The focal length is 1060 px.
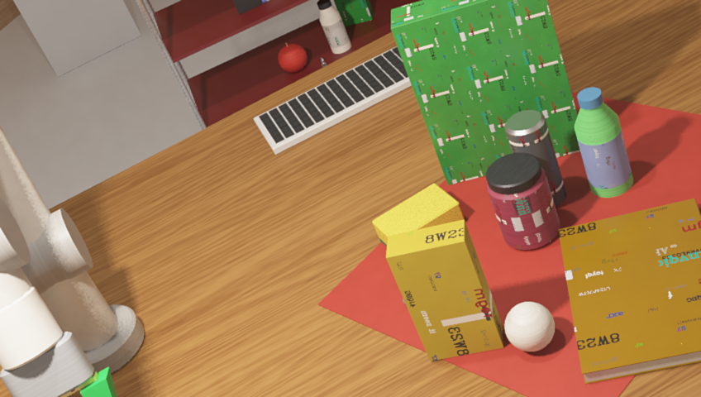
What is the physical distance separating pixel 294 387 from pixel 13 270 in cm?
38.3

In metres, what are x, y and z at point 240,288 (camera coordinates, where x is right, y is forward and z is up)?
(-0.158, 1.510, -0.128)

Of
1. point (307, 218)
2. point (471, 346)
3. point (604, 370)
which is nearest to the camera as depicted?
point (604, 370)

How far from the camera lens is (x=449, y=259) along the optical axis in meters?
1.16

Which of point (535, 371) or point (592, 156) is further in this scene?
point (592, 156)

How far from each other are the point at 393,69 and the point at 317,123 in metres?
0.17

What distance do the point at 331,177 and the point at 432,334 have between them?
47.8 cm

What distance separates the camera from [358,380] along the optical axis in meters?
1.28

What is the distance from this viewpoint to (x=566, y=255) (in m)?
1.30

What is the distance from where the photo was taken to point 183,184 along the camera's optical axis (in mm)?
1793

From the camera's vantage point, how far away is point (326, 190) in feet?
5.35

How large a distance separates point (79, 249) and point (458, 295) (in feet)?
1.69

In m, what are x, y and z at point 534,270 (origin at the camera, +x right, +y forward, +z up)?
(0.231, 1.327, -0.091)

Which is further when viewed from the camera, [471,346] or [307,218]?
[307,218]

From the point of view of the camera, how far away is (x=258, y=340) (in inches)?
55.36

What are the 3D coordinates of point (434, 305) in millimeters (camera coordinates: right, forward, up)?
(96, 1208, -122)

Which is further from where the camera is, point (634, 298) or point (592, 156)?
point (592, 156)

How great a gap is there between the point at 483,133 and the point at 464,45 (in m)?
0.14

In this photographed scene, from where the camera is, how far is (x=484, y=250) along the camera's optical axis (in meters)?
1.39

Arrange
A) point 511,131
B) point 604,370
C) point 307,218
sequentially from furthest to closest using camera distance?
point 307,218, point 511,131, point 604,370

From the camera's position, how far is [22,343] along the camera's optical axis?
1.10 metres

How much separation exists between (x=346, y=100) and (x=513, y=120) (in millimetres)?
489

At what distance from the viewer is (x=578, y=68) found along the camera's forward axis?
1.66 m
